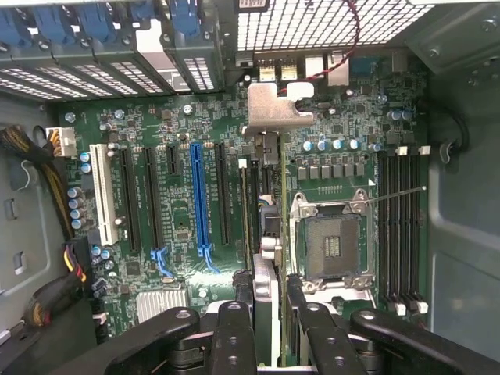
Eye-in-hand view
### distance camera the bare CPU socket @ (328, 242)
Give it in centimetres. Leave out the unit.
28.1

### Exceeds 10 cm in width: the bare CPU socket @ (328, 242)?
Nope.

